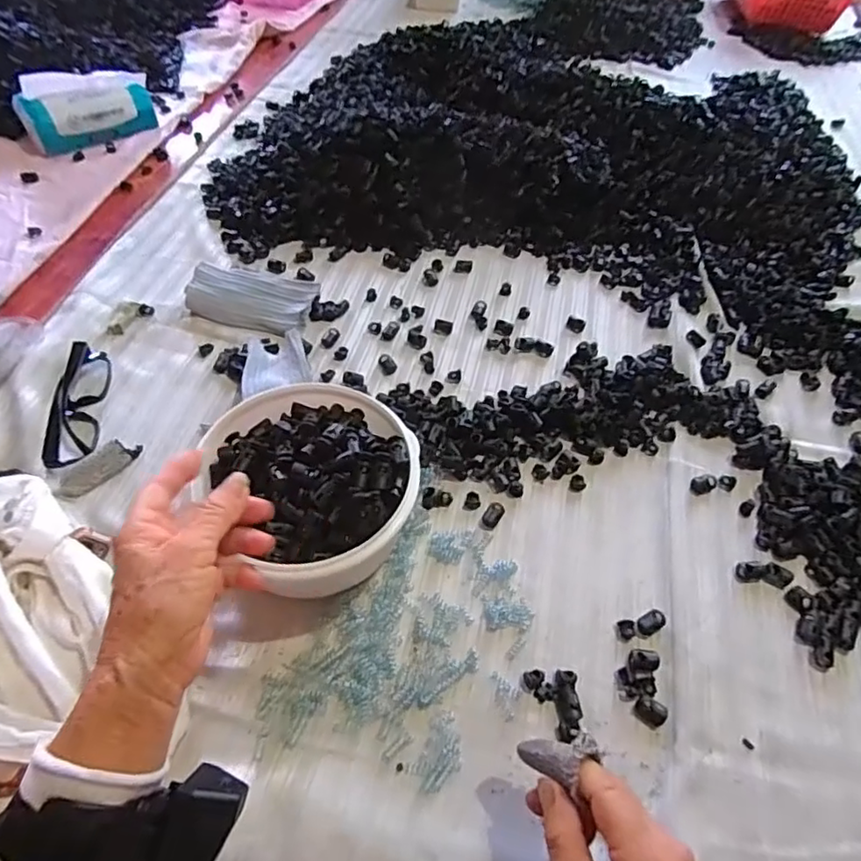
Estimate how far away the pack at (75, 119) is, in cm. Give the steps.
Edges: (19, 119), (149, 93)
Real size ≈ 18.7 cm
Size in the image = √((149 − 19)² + (119 − 93)²) = 133 px
Focal length ≈ 590 px
Distance from the camera = focal length × real size / size in the image = 590 × 18.7 / 133 = 83.0 cm
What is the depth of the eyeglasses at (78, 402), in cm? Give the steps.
Edges: (83, 341), (57, 470)
Real size ≈ 12.1 cm
Size in the image = √((83 − 57)² + (470 − 341)²) = 132 px
Distance from the camera = focal length × real size / size in the image = 590 × 12.1 / 132 = 54.1 cm
